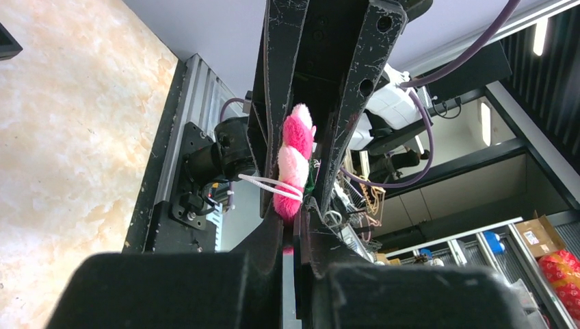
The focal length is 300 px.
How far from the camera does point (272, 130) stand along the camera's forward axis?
6.29 inches

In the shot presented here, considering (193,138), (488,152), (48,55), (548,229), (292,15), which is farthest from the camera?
(488,152)

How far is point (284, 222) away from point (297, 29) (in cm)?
10.1

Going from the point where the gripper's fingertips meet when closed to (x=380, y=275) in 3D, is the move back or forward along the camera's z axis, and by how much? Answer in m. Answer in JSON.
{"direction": "back", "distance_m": 0.108}

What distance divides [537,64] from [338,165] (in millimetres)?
4248

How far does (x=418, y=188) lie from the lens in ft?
13.45

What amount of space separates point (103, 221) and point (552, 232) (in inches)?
155.09

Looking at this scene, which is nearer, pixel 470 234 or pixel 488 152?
pixel 470 234

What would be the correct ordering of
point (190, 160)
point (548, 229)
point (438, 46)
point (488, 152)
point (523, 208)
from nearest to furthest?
point (190, 160)
point (438, 46)
point (548, 229)
point (523, 208)
point (488, 152)

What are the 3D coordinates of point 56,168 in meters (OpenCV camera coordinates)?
(-0.256, 0.005, 0.313)

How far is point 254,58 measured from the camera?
0.70 metres

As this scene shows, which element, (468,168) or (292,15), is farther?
(468,168)

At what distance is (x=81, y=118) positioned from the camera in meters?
0.36

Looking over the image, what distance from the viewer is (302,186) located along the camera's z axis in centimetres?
12.0

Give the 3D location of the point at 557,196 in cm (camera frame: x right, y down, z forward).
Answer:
(304.5, 36.7, 338.3)

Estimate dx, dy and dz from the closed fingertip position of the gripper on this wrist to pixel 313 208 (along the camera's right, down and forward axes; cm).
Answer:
(0.8, 0.0, -2.2)

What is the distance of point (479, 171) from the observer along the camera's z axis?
3878 millimetres

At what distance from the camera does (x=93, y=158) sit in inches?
14.00

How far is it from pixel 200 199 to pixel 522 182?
4.53 m

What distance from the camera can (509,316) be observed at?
0.101ft

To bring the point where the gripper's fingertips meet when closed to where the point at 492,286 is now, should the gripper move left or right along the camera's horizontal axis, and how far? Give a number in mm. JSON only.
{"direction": "right", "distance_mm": 22}

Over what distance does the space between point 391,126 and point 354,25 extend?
34.2cm

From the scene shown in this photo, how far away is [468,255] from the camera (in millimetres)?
3237

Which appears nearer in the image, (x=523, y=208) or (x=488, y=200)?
(x=523, y=208)

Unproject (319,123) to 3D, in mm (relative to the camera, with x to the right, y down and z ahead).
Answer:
(17, -27, 198)

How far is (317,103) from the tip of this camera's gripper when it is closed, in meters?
0.08

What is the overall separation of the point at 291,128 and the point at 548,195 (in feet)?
14.97
